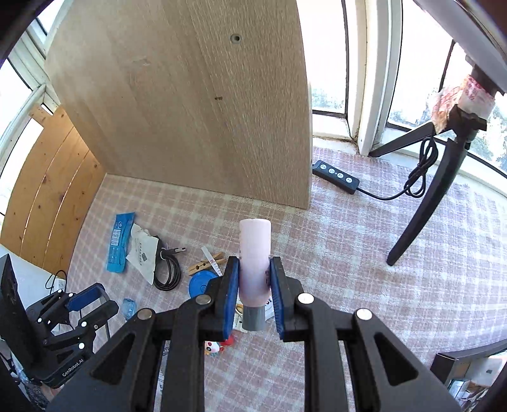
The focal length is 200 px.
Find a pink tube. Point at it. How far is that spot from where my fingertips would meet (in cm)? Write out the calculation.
Where the fingertips would meet: at (256, 264), depth ≈ 12.9 cm
Pink tube: at (254, 230), depth ≈ 10.9 cm
Ahead = object depth − fingertip depth = 10.9 − 12.9 = -2.0 cm
Right of the fingertips ≈ -0.1 cm
Down from the fingertips ≈ -2.6 cm
Distance = √(ahead² + right² + down²) = √((-2.0)² + (-0.1)² + (-2.6)²) = 3.3 cm
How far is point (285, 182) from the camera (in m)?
0.228
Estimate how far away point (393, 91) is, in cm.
15.6
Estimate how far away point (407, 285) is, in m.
0.172
